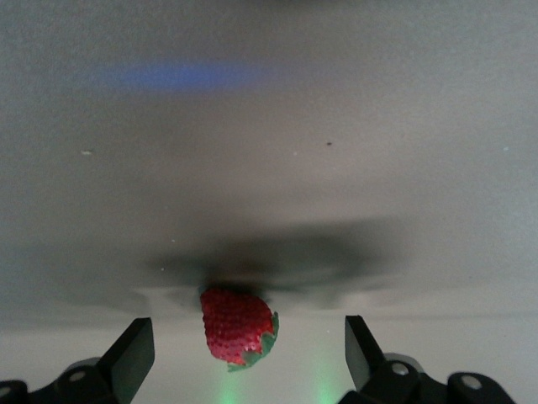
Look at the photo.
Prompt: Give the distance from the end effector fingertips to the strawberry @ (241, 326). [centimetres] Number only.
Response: 2.1

